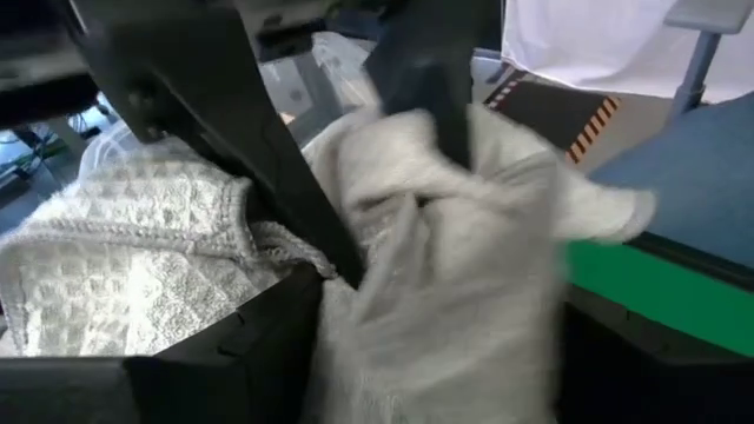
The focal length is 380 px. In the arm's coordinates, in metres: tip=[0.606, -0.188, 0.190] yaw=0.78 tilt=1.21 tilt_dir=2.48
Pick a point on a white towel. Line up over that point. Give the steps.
White towel: pixel (352, 309)
Going straight down, the gripper lands at: (415, 282)
Gap right in the picture: about -0.011 m
Gap up in the picture: about -0.019 m
Picture right, in the arm's axes = (cos(yaw), sin(yaw)) = (cos(0.78), sin(0.78)) = (0.711, 0.703)
Picture up, in the arm's axes = (-sin(yaw), cos(yaw)) = (-0.703, 0.711)
Move = gap right * picture right + gap up * picture up = -0.011 * (0.711, 0.703) + (-0.019) * (-0.703, 0.711) = (0.006, -0.021) m
Target = tip + move = (0.606, -0.188) + (0.006, -0.021) = (0.612, -0.209) m
Distance to move = sqrt(0.006^2 + (-0.021)^2) = 0.022 m
Already lined up (within 0.02 m)? 0.022 >= 0.02, so no
